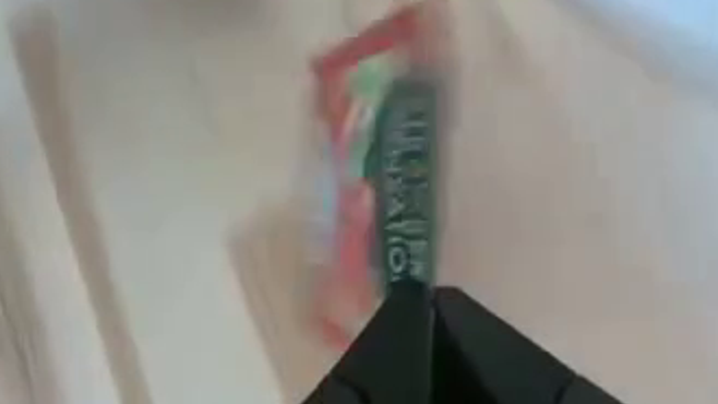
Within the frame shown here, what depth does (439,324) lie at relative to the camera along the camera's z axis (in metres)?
0.091

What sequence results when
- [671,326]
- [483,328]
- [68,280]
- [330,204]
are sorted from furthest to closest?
[68,280] → [330,204] → [671,326] → [483,328]

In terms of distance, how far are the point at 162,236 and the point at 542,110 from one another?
10.0 centimetres

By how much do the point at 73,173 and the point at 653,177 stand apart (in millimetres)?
152

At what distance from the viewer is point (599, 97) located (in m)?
0.155

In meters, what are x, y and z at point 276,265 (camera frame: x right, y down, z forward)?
(-0.020, 0.015, 0.173)

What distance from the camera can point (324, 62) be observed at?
181mm

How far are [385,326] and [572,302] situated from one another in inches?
2.79

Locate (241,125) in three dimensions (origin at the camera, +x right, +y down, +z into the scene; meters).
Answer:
(-0.031, -0.020, 0.185)

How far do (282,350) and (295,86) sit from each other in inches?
2.59

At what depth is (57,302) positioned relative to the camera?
19.3 cm

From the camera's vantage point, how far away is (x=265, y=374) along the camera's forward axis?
167 millimetres

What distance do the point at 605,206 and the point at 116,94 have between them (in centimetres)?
13.5

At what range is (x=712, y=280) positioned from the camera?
139 millimetres

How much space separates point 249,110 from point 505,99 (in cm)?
6.6

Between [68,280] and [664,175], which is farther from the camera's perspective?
[68,280]

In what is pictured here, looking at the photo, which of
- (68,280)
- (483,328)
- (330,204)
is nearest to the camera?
(483,328)

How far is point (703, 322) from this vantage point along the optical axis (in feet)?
0.453

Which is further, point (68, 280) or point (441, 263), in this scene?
point (68, 280)

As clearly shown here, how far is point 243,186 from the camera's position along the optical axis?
18.1cm

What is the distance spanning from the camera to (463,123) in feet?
0.540

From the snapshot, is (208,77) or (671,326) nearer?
(671,326)

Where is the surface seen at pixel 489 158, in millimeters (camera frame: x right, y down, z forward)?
(29, -10, 160)
